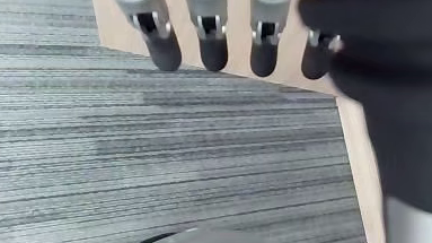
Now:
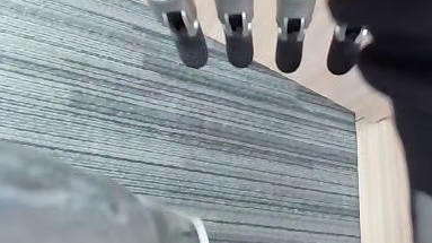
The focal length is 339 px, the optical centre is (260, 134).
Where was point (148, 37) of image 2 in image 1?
[142, 76]
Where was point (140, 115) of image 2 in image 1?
[154, 146]
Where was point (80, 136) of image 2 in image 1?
[113, 176]
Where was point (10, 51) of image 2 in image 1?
[38, 123]
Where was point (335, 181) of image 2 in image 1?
[327, 155]
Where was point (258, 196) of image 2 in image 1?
[265, 185]
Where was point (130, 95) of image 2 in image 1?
[141, 131]
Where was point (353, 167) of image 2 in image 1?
[340, 139]
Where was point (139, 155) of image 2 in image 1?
[162, 179]
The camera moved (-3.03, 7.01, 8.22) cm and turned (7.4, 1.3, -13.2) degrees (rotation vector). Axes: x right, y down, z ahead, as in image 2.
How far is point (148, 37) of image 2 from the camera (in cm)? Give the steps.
Same point in image 1: (142, 76)
Lens distortion: small
Corrected for the turn = (142, 76) rotated by (-7.4, -1.3, 13.2) degrees = (147, 94)
Parallax in y = 94 - 37 = 57 px
Pixels from centre = 94 - 134 = -40 px
Depth = (focal length × move down - pixels from centre × move ahead) / parallax = (339 × 7.01 - (-40) × 8.22) / 57 = (2376.39 - (-328.8)) / 57 = 2705.19 / 57 = 47.5 cm
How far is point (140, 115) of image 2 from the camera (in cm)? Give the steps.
Same point in image 1: (154, 146)
Lens distortion: small
Corrected for the turn = (154, 146) rotated by (-7.4, -1.3, 13.2) degrees = (140, 164)
Parallax in y = 164 - 115 = 49 px
Pixels from centre = 164 - 134 = 30 px
Depth = (focal length × move down - pixels from centre × move ahead) / parallax = (339 × 7.01 - 30 × 8.22) / 49 = (2376.39 - 246.6) / 49 = 2129.79 / 49 = 43.5 cm
